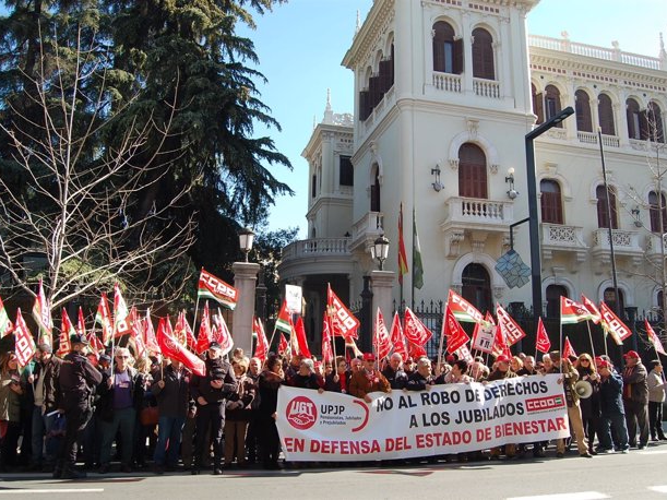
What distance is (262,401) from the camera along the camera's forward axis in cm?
918

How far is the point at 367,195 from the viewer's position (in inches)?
1075

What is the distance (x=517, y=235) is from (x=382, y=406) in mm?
15756

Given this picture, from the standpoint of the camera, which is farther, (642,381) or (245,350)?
(245,350)

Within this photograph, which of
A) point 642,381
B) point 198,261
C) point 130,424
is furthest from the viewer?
point 198,261

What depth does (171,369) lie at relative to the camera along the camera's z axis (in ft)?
30.0

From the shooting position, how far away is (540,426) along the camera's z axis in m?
10.1

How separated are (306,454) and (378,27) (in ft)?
74.7

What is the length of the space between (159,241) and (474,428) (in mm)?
13597

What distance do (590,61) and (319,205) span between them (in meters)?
15.2

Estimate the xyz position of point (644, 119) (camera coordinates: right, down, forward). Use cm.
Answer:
(1484, -622, 2860)

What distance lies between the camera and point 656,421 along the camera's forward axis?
12.2m

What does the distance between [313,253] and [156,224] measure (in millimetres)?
7813

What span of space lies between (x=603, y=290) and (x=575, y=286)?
1.32 metres

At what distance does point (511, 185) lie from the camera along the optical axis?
23770 millimetres

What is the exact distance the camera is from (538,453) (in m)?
10.5

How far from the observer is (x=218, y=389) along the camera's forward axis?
339 inches

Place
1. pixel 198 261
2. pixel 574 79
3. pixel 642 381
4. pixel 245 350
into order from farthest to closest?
pixel 574 79 > pixel 198 261 > pixel 245 350 > pixel 642 381

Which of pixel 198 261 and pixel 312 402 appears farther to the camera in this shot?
pixel 198 261

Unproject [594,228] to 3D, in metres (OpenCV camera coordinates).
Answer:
(11.27, -0.92, 25.91)

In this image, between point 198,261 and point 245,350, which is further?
point 198,261

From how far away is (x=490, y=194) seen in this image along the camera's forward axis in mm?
23533

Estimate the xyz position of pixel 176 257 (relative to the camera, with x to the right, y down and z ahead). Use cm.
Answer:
(-459, 21, 1746)
